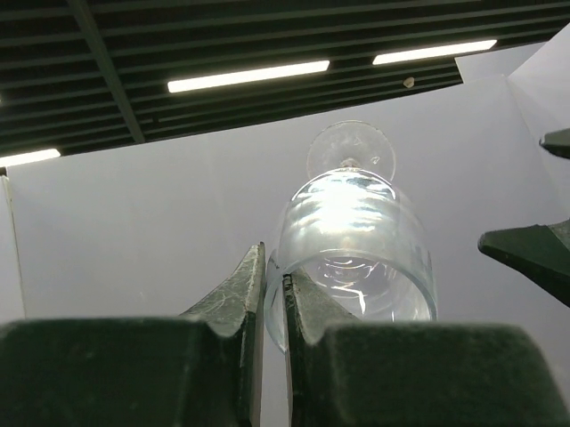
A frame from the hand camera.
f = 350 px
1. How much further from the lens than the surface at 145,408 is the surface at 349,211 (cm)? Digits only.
10.5
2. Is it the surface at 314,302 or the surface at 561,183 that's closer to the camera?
surface at 314,302
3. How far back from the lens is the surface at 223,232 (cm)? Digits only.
72.2
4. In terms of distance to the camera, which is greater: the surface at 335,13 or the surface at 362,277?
surface at 335,13
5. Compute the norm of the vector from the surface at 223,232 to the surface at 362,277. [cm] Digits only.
58.1
